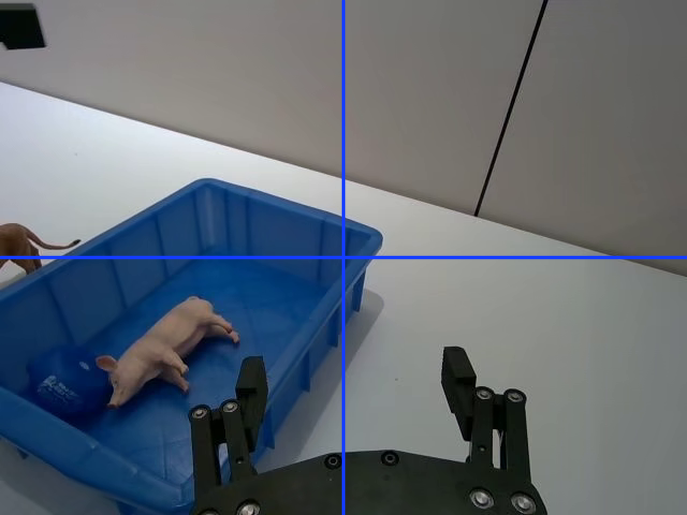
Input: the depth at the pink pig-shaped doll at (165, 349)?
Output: 27.8cm
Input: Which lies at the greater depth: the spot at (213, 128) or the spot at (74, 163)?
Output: The spot at (213, 128)
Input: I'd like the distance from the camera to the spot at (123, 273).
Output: 31.9cm
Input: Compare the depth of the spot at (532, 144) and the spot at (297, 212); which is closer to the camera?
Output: The spot at (297, 212)
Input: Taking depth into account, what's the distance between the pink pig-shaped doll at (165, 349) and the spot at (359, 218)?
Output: 27.3cm
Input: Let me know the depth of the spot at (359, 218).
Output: 49.0cm
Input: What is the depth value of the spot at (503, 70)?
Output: 44.3cm
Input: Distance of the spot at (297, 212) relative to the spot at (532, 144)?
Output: 29.0cm
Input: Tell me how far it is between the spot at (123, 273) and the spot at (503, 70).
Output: 41.6cm
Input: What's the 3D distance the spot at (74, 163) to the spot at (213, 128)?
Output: 18.8cm
